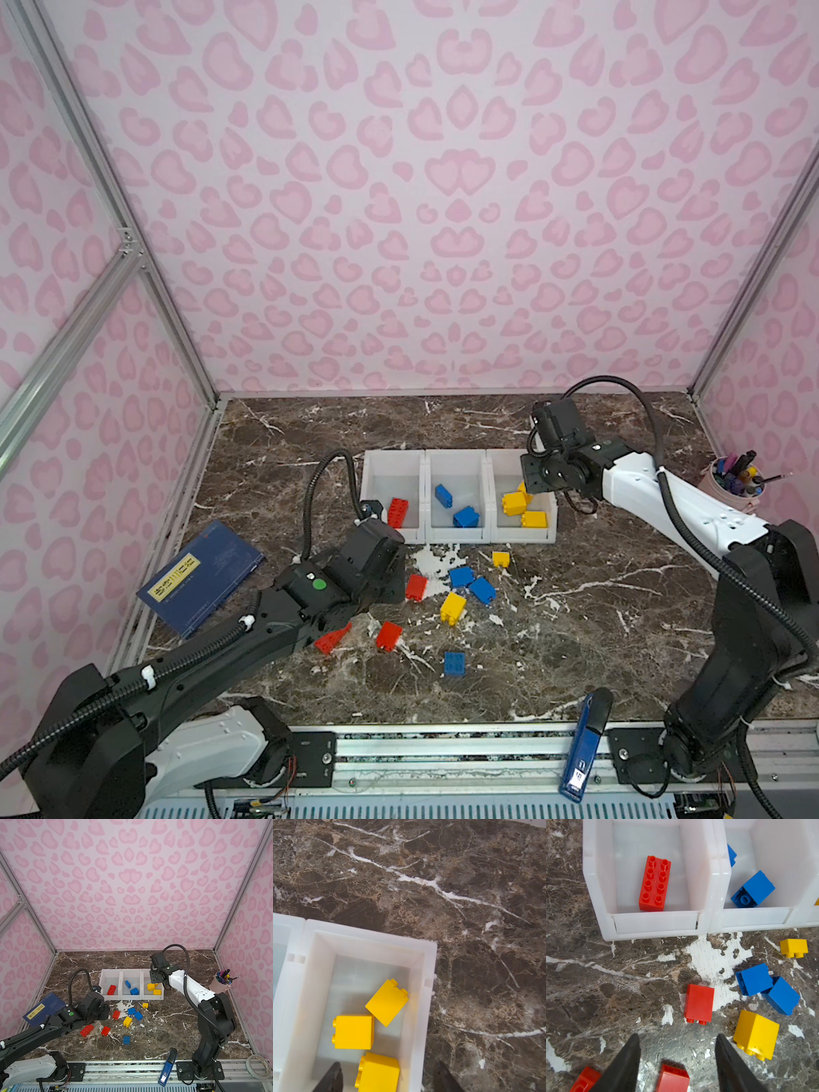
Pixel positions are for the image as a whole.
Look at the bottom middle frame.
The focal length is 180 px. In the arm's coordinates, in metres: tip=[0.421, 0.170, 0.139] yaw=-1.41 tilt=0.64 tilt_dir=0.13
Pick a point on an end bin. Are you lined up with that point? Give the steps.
End bin: at (429, 978)
Going straight down, the gripper lands at: (383, 1034)
Offset right in the image ≈ 0.039 m
Offset up in the image ≈ 0.054 m
Image right, in the arm's axes = (cos(yaw), sin(yaw)) = (cos(-1.41), sin(-1.41)) = (0.160, -0.987)
Image up, in the arm's axes = (-sin(yaw), cos(yaw)) = (0.987, 0.160)
Move = offset right × image right + offset up × image up = 0.039 × (0.160, -0.987) + 0.054 × (0.987, 0.160) = (0.060, -0.030) m
Goal = tip + move = (0.421, 0.170) + (0.060, -0.030) = (0.481, 0.140) m
Distance to move = √(0.060² + (-0.030)²) = 0.067 m
Lined up (within 0.02 m)? 0.067 ≥ 0.02, so no
